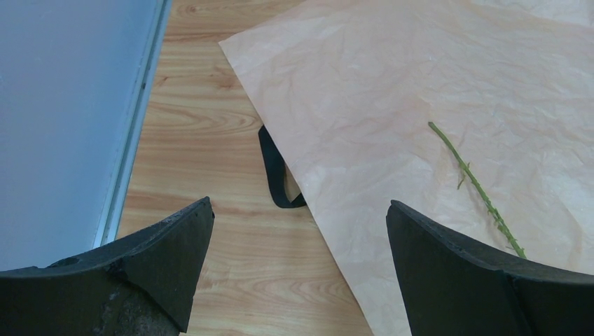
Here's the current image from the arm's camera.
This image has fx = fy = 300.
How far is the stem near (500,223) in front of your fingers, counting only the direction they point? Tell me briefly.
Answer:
3.5 inches ahead.
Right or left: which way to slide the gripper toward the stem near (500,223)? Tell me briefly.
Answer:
Going by the photo, right.
